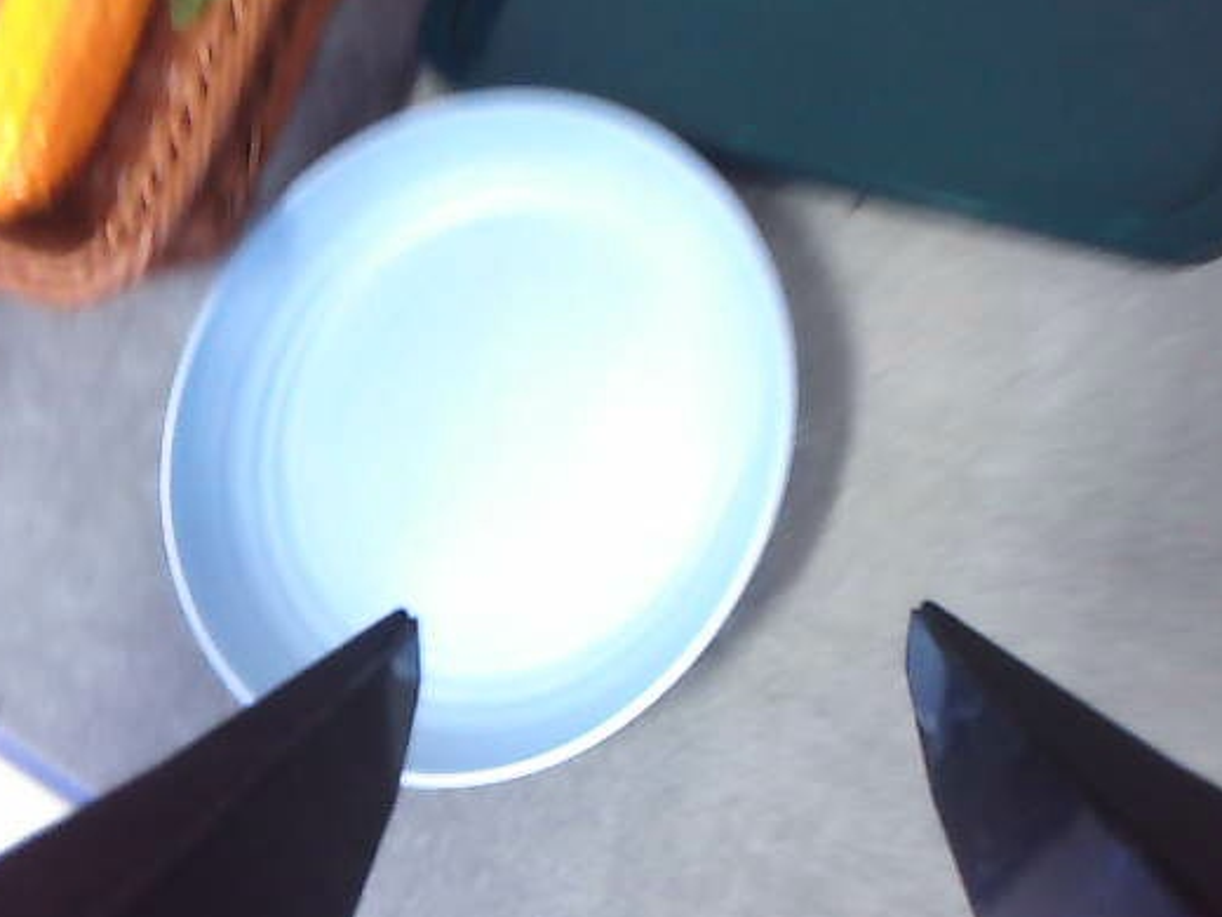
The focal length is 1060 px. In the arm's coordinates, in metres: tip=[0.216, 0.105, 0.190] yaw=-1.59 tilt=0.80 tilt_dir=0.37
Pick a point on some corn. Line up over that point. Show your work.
Corn: at (57, 22)
Going straight down, the gripper lands at: (898, 714)
Gap right in the picture: about -0.267 m
Gap up in the picture: about 0.233 m
Picture right, in the arm's axes = (cos(yaw), sin(yaw)) = (cos(-1.59), sin(-1.59)) = (-0.019, -1.000)
Picture up, in the arm's axes = (-sin(yaw), cos(yaw)) = (1.000, -0.019)
Move = gap right * picture right + gap up * picture up = -0.267 * (-0.019, -1.000) + 0.233 * (1.000, -0.019) = (0.238, 0.263) m
New position = tip + move = (0.216, 0.105) + (0.238, 0.263) = (0.454, 0.368) m
Length of the move = sqrt(0.238^2 + 0.263^2) = 0.355 m
Already lined up (within 0.02 m)? 0.355 >= 0.02, so no
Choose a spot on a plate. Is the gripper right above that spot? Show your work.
Plate: at (482, 431)
Going straight down, the gripper lands at: (898, 714)
Gap right in the picture: about -0.118 m
Gap up in the picture: about 0.083 m
Picture right, in the arm's axes = (cos(yaw), sin(yaw)) = (cos(-1.59), sin(-1.59)) = (-0.019, -1.000)
Picture up, in the arm's axes = (-sin(yaw), cos(yaw)) = (1.000, -0.019)
Move = gap right * picture right + gap up * picture up = -0.118 * (-0.019, -1.000) + 0.083 * (1.000, -0.019) = (0.085, 0.116) m
New position = tip + move = (0.216, 0.105) + (0.085, 0.116) = (0.301, 0.221) m
Length of the move = sqrt(0.085^2 + 0.116^2) = 0.144 m
Lined up (within 0.02 m)? 0.144 >= 0.02, so no
